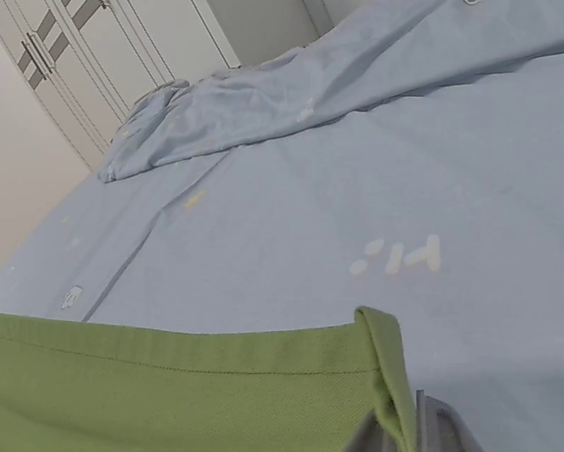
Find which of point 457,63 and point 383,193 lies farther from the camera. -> point 457,63
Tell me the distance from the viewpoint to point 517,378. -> 11.0 centimetres
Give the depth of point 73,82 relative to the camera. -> 170.0 centimetres
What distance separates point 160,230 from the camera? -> 42.4 centimetres
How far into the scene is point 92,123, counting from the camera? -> 186.1 centimetres
